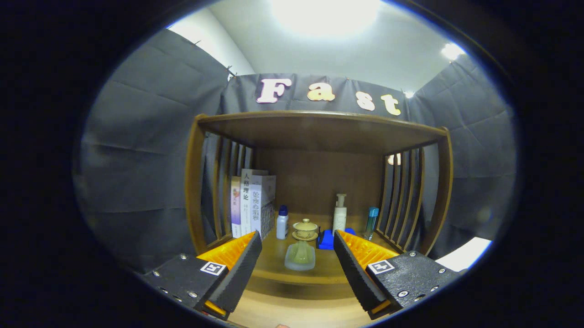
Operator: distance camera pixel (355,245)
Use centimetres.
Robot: roughly 10.5 centimetres
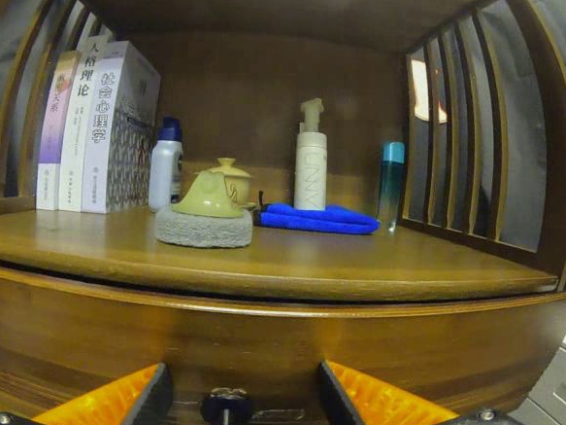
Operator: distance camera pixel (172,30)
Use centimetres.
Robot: roughly 45.2 centimetres
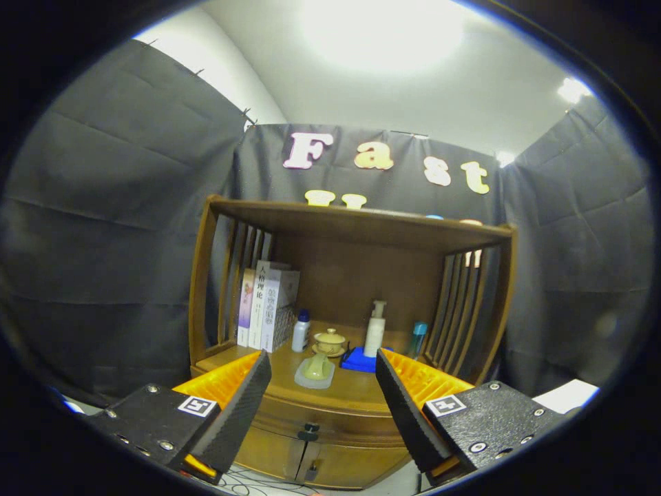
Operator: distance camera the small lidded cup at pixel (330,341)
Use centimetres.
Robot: roughly 52.1 centimetres
